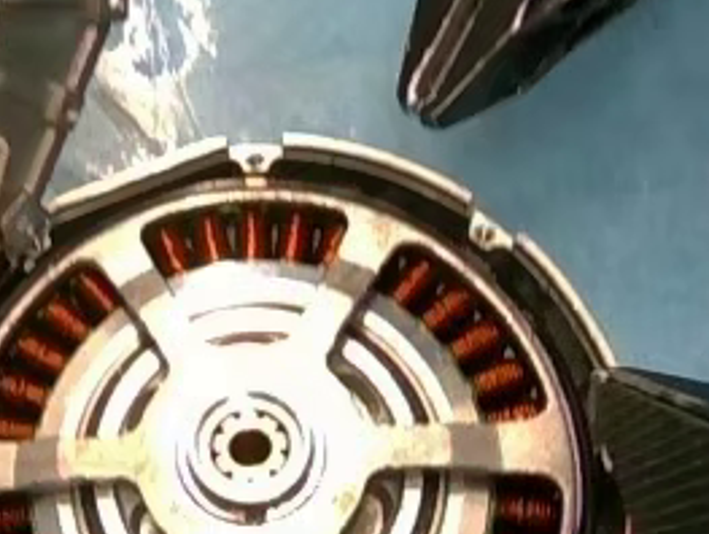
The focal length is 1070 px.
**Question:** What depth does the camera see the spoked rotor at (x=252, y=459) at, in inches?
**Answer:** 5.3

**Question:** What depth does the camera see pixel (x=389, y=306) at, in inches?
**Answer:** 5.8

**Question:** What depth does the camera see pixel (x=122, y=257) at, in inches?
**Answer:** 5.7

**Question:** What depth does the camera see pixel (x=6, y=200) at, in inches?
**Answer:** 5.5

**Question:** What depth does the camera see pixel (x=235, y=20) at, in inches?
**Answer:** 7.7

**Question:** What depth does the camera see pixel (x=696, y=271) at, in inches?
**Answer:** 7.3

